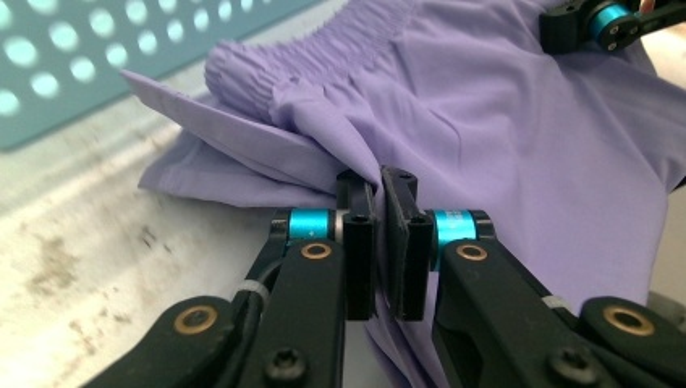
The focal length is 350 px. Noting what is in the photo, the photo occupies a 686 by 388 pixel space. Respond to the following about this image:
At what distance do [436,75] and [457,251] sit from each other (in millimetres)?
119

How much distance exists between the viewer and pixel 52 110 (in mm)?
149

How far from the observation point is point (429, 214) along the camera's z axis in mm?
89

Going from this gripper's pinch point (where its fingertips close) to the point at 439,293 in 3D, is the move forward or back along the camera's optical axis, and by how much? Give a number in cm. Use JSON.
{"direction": "back", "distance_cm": 3.4}

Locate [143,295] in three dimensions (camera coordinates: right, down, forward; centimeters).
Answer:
(-7.1, 3.6, 12.4)

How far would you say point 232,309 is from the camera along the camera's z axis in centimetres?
6.0

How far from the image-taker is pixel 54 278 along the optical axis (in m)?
0.123

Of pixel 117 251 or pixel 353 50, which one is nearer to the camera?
pixel 117 251

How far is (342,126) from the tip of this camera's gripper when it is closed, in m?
0.026

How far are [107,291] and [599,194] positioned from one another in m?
0.199

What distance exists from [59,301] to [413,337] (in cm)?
11.9

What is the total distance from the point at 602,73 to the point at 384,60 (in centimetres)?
11.1

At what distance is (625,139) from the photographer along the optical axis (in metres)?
0.165

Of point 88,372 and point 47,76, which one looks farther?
point 47,76

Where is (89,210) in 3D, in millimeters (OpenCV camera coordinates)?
(-101, 7, 139)

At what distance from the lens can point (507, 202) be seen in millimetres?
133

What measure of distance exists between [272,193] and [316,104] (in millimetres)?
35

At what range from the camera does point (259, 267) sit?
0.076m

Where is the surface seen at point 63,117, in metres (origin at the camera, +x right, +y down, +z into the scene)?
(-0.124, -0.034, 0.155)

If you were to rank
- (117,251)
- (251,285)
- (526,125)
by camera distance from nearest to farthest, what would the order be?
(251,285), (117,251), (526,125)

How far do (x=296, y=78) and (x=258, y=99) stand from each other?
0.023 meters

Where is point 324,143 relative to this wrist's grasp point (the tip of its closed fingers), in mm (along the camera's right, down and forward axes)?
(-16, -18, 1)

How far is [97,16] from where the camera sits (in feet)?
0.458

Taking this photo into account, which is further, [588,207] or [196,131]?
[588,207]

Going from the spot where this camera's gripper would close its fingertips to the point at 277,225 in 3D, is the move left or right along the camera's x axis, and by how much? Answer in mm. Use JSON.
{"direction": "left", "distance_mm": 26}

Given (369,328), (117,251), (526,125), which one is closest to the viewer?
(369,328)

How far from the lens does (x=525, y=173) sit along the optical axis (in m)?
0.152
